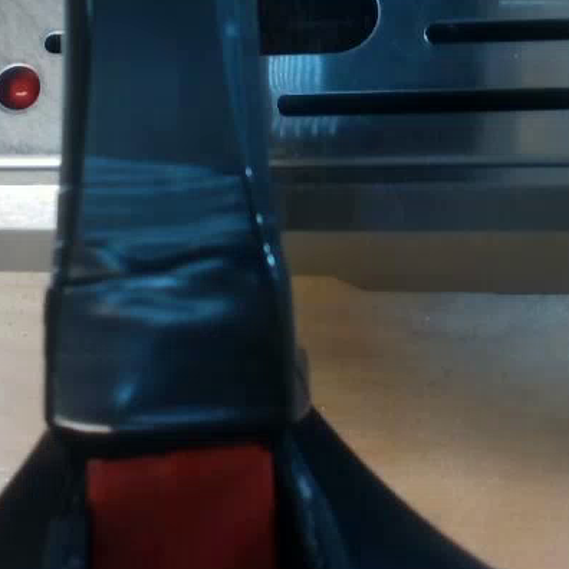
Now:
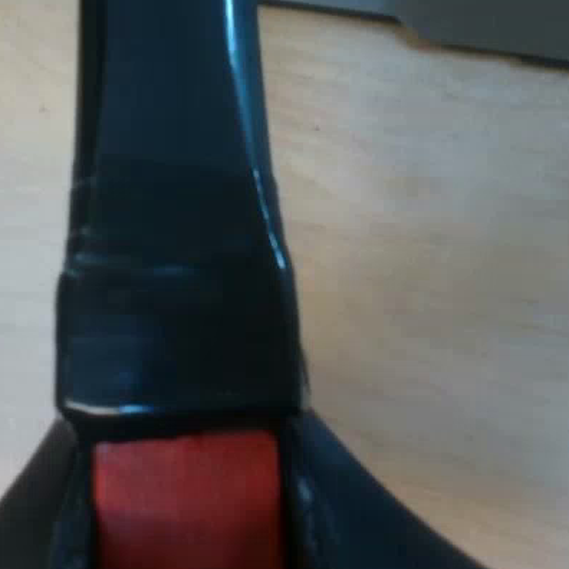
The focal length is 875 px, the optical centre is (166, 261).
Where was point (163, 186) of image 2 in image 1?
moved
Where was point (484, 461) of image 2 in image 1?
out of view
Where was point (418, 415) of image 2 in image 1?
out of view
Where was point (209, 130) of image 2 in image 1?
moved
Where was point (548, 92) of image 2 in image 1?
[538, 318]
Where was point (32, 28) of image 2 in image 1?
out of view
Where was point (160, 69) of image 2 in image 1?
moved
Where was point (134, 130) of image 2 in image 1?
moved
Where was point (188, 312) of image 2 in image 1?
moved
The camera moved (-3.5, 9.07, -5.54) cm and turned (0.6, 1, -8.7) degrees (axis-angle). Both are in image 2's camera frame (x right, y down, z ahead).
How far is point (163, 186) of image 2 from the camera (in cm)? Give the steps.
Same point in image 1: it moved, so can't triangulate
Depth by eye ≈ 9.3 cm
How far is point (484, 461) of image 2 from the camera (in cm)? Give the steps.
Same point in image 1: out of view, so can't triangulate
Depth by eye ≈ 28.1 cm
